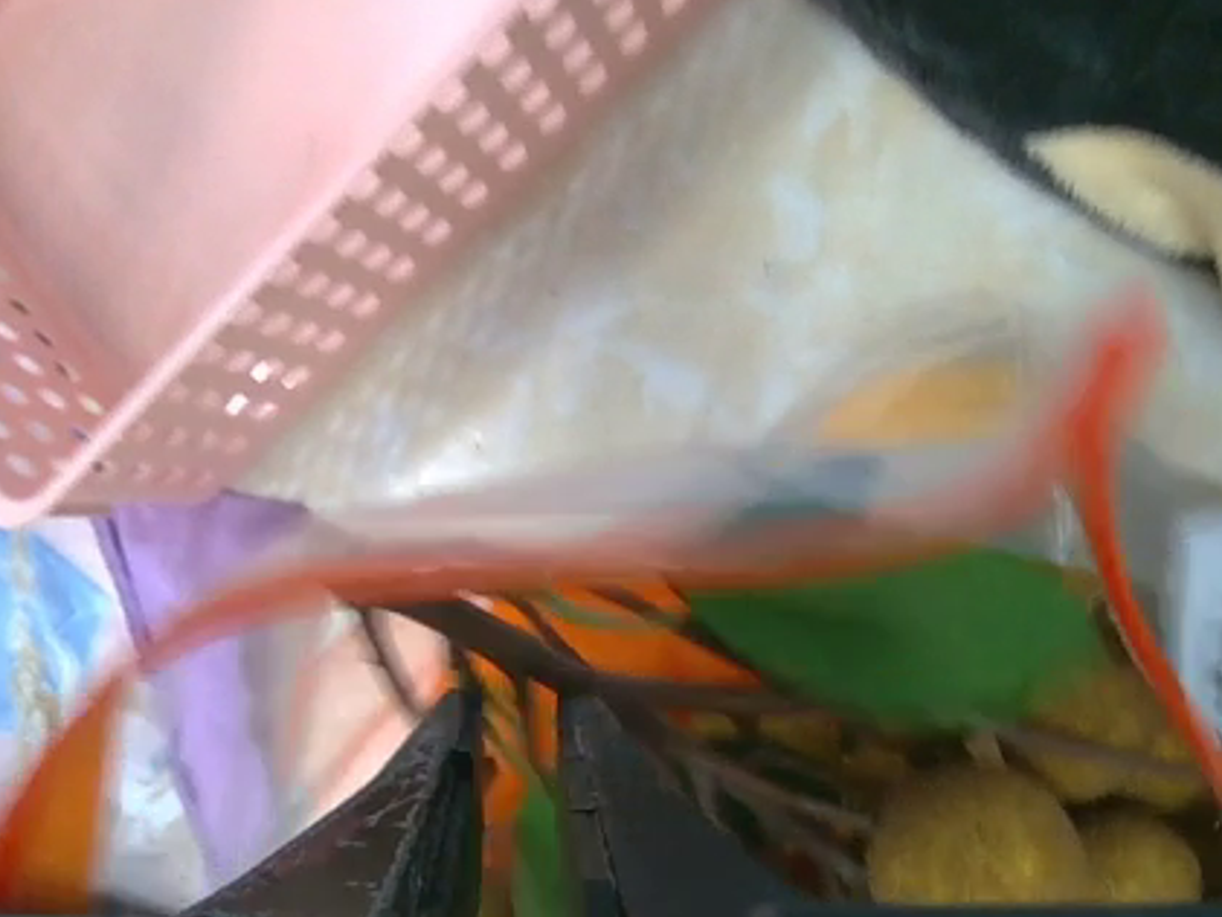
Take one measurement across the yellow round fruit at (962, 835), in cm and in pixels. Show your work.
Physical span ≈ 2.6 cm
Edge pixels: (875, 835), (1075, 835)
Apparent span = 1075 - 875 = 200 px
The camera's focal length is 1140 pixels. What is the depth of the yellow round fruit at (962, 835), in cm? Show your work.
Depth = focal length · physical span / apparent span = 1140 · 2.6 / 200 = 14.8 cm
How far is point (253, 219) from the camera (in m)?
0.366
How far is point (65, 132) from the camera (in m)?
0.390
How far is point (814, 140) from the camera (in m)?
0.312
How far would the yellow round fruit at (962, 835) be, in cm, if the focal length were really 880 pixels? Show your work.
Depth = focal length · physical span / apparent span = 880 · 2.6 / 200 = 11.4 cm
